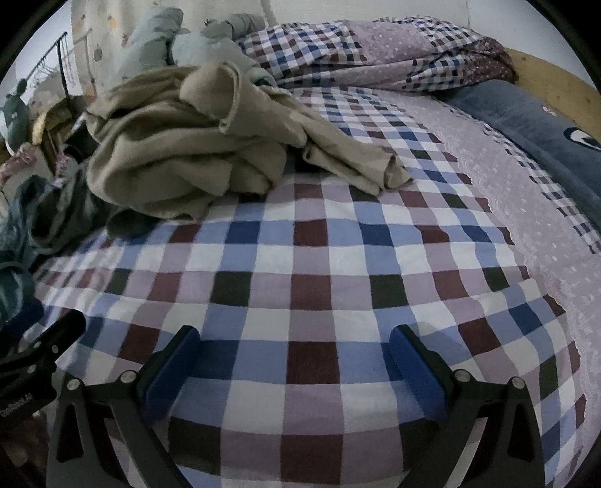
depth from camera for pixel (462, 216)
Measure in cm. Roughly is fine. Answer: That's 17 cm.
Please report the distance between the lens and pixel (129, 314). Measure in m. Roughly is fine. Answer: Its depth is about 0.12 m.
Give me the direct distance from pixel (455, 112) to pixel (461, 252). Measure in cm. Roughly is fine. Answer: I get 65 cm.
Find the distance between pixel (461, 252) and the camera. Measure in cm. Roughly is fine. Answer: Depth: 15 cm.
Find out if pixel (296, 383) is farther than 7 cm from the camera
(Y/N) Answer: Y
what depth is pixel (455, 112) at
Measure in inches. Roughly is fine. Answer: The depth is 18 in.
